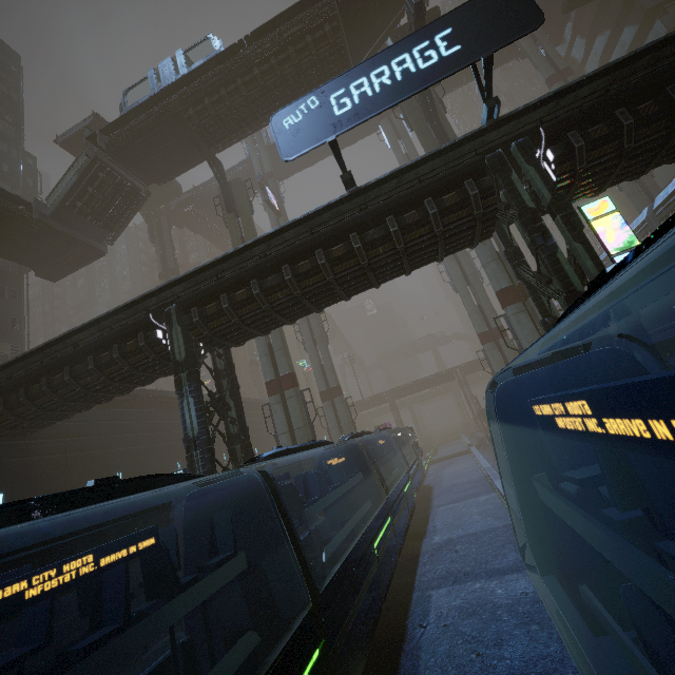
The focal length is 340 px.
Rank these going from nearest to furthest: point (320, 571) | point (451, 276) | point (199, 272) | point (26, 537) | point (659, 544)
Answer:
point (659, 544) < point (320, 571) < point (199, 272) < point (26, 537) < point (451, 276)

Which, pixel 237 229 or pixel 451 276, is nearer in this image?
pixel 237 229

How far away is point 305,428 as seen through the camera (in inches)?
839

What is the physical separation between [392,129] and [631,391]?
4229 centimetres

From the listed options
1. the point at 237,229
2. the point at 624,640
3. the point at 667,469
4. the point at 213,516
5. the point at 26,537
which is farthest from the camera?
the point at 237,229

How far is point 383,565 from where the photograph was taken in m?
11.1

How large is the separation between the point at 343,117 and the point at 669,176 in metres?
42.9

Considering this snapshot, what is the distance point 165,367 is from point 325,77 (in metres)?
22.1

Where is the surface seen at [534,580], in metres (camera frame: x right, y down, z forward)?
(6.35, 7.85, 10.90)

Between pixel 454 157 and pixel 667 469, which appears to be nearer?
pixel 667 469

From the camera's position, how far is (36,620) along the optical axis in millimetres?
4160

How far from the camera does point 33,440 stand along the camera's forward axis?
62.1 feet

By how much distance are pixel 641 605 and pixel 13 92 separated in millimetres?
63924

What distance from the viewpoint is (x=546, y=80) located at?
1284 inches

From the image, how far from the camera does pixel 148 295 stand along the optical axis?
13.0 metres

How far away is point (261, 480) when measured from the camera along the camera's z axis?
6992mm

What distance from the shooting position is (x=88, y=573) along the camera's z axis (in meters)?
3.35

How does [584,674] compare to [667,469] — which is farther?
[584,674]

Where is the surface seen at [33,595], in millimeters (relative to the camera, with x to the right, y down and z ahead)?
(-2622, 2222, 2908)

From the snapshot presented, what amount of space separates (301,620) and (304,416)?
52.1ft

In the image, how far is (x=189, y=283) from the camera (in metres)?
13.0

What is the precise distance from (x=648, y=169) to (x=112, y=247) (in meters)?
88.6

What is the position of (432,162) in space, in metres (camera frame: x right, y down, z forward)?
(3.08, -5.63, 10.89)
